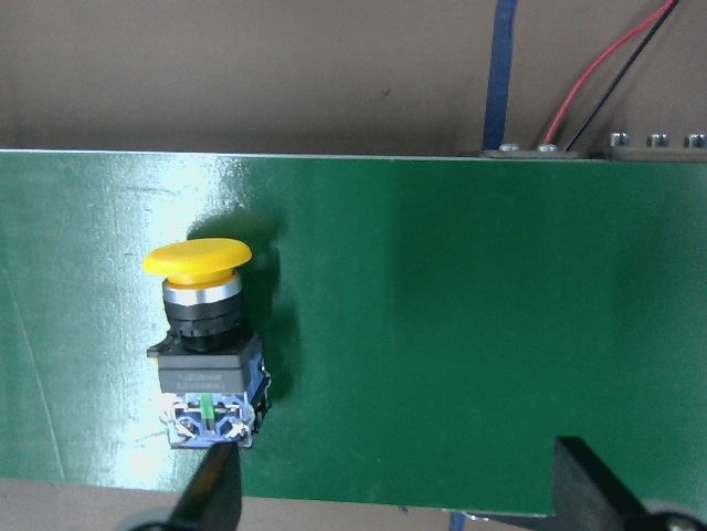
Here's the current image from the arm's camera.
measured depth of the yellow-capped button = 18 cm
